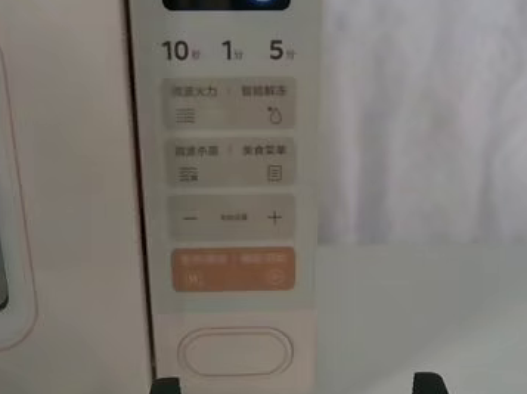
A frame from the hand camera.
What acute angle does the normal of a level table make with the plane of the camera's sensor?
20°
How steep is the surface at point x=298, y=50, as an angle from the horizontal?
89°
